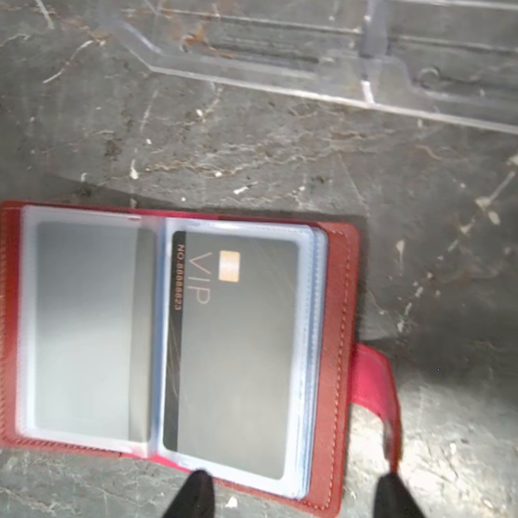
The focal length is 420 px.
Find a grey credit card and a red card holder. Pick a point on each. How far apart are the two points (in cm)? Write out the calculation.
Grey credit card: pixel (231, 327), depth ≈ 16.6 cm
Red card holder: pixel (372, 393), depth ≈ 15.6 cm
Offset across the image ≈ 5.8 cm
Depth offset = 16.6 - 15.6 = 1.0 cm
Distance = √(offset across the image² + depth offset²) = √(5.8² + 1.0²) = 5.9 cm
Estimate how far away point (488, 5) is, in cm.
14.1
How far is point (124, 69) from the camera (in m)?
0.19
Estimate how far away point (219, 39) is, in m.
0.17
